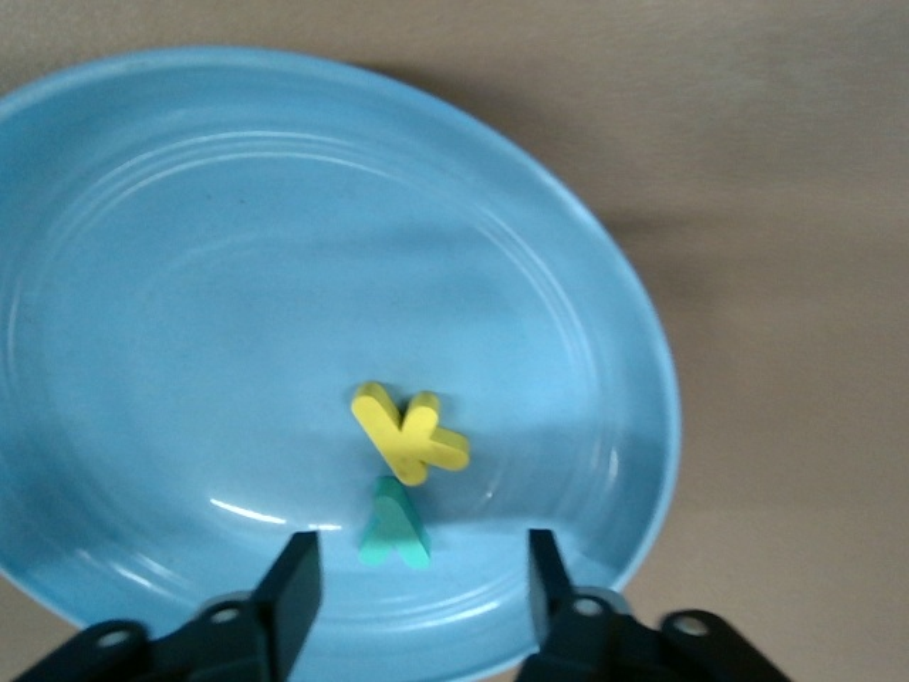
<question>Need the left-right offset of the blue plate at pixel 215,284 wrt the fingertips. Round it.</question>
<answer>Left 2 inches.</answer>
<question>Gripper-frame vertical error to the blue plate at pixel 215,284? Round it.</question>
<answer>Up 3 inches.</answer>
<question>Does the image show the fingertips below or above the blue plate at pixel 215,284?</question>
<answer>Below.</answer>
